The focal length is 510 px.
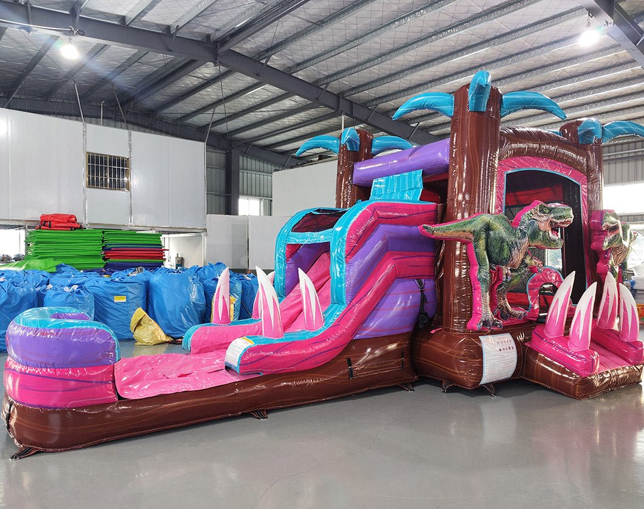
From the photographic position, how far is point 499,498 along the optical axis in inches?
86.9

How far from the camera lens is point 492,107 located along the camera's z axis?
4.00 m

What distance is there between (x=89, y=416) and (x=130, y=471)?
0.45 m

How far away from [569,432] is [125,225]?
806 cm

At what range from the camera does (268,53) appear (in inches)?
345

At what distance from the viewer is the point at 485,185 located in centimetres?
397

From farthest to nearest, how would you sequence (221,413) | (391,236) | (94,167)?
1. (94,167)
2. (391,236)
3. (221,413)

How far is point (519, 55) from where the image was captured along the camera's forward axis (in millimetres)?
8075

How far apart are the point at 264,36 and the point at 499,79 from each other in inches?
166

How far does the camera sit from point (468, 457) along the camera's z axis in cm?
266

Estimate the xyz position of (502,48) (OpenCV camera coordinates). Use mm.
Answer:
(2807, -3197, 7937)

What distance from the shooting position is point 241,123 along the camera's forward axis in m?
14.3

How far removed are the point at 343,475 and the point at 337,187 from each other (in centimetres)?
349

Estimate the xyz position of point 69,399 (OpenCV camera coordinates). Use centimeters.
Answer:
(-131, 75, 268)

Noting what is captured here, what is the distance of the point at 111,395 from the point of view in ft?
9.14

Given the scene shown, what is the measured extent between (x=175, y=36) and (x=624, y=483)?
26.4ft

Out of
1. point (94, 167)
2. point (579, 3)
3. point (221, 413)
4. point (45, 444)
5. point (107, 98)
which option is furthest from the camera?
point (107, 98)

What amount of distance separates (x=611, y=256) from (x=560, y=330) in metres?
1.07

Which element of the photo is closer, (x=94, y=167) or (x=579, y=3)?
(x=579, y=3)

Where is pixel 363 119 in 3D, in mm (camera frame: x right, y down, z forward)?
(904, -2899, 11065)

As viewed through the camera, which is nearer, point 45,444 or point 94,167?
point 45,444

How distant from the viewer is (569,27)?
717 centimetres
